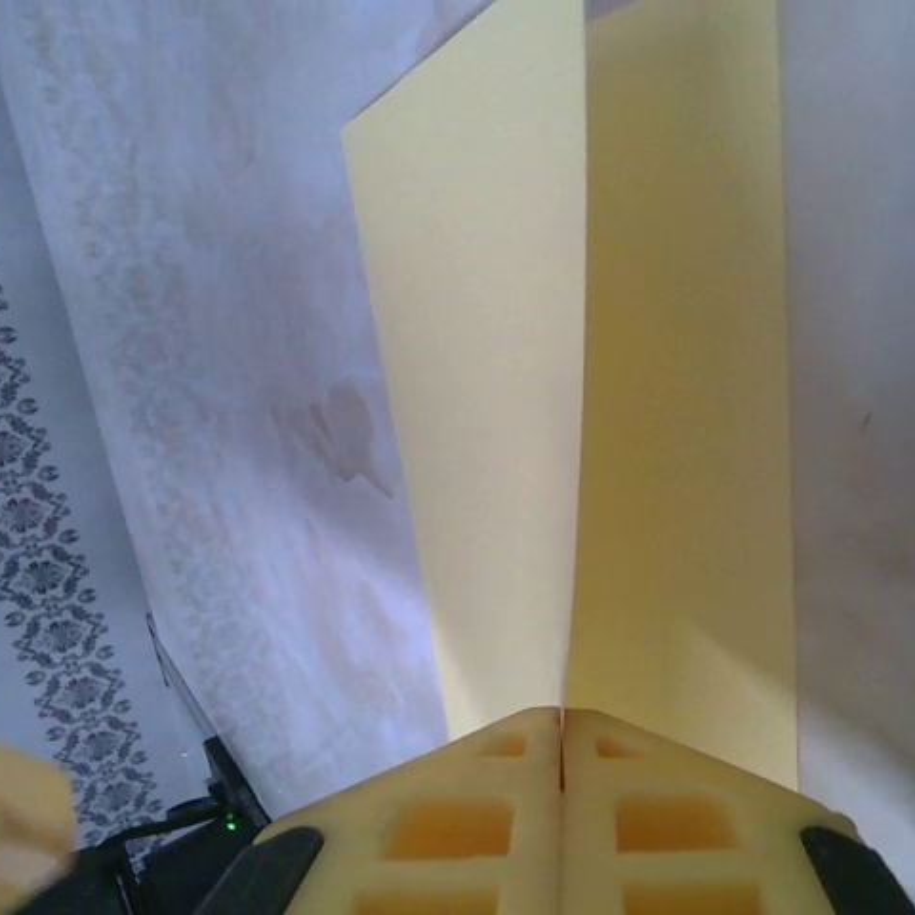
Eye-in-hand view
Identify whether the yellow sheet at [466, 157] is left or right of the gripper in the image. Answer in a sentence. The yellow sheet at [466, 157] lies to the gripper's left.
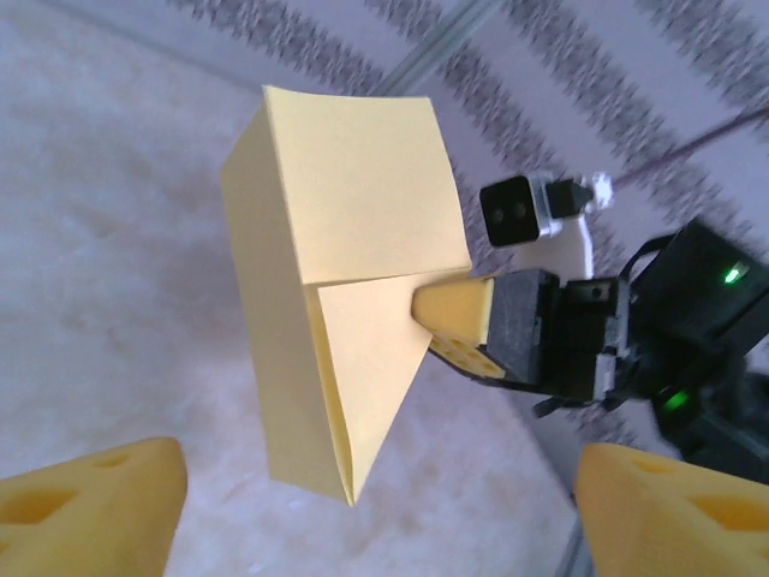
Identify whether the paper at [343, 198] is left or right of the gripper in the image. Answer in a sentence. The paper at [343, 198] lies to the gripper's left.
